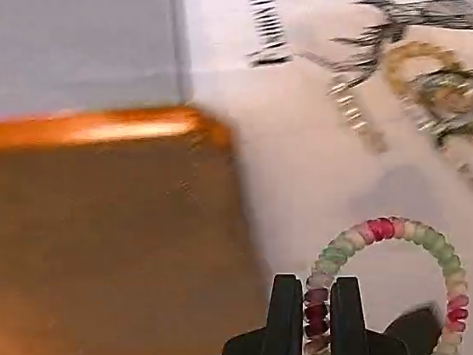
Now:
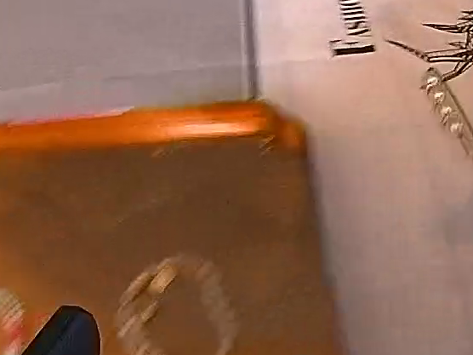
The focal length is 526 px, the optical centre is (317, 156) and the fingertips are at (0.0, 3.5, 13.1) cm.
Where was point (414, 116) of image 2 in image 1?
[323, 117]
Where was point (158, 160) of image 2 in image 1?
[102, 158]
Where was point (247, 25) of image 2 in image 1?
[176, 37]
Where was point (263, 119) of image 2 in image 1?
[194, 121]
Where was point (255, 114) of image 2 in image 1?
[187, 116]
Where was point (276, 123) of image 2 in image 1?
[205, 123]
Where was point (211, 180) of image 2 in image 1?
[149, 175]
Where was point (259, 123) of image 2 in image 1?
[190, 124]
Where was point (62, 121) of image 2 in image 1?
[16, 122]
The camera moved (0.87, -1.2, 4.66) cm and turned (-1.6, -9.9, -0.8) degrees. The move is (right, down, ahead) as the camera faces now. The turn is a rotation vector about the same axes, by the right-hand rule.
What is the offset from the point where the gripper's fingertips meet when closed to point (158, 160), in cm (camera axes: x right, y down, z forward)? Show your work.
Match in image 1: (102, 158)
Lens distortion: too large to triangulate
Depth by eye: about 28.1 cm
Right of the camera: about -8.8 cm
Down from the camera: about 0.2 cm
From the fingertips = (right, down, depth) - fingertips = (-8.8, 0.2, 28.1) - (0.0, 3.5, 13.1) = (-8.8, -3.3, 15.0) cm
Between the fingers? no
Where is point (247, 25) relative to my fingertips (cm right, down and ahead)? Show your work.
Match in image 1: (176, 37)
Lens distortion: too large to triangulate
Depth by eye: about 35.4 cm
Right of the camera: about -4.8 cm
Down from the camera: about -9.1 cm
From the fingertips = (right, down, depth) - fingertips = (-4.8, -9.1, 35.4) - (0.0, 3.5, 13.1) = (-4.8, -12.6, 22.3) cm
Between the fingers? no
